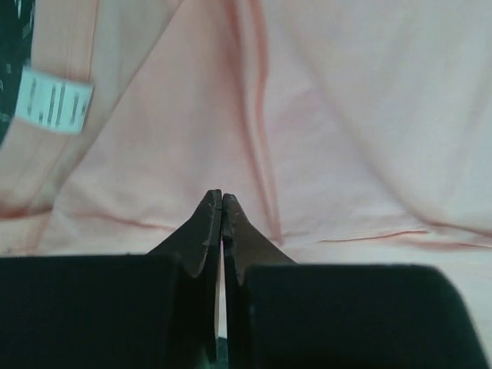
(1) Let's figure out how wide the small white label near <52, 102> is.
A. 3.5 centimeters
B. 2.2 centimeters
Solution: A
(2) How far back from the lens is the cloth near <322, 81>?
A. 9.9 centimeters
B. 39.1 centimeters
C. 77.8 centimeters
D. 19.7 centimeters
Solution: D
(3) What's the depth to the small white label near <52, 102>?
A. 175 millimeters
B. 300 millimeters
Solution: A
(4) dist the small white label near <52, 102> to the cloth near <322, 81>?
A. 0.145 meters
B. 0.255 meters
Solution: A
